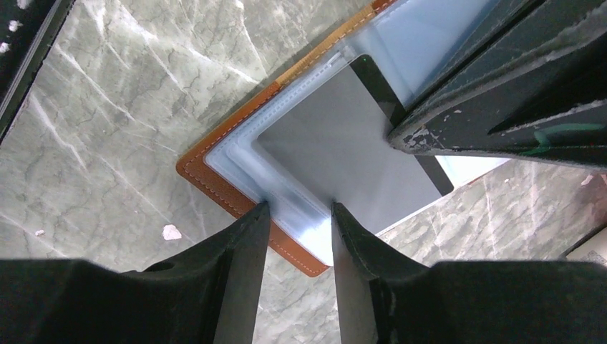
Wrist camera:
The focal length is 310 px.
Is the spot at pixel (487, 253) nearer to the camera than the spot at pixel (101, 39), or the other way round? spot at pixel (101, 39)
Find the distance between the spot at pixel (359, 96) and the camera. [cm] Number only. 12.7
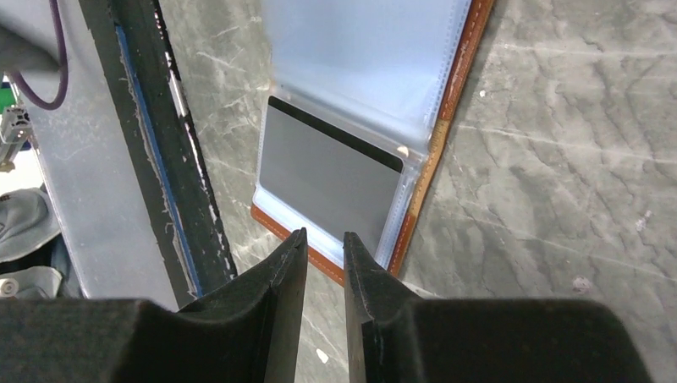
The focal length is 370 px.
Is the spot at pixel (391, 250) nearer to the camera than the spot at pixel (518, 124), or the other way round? spot at pixel (518, 124)
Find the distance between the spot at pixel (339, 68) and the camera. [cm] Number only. 16.7
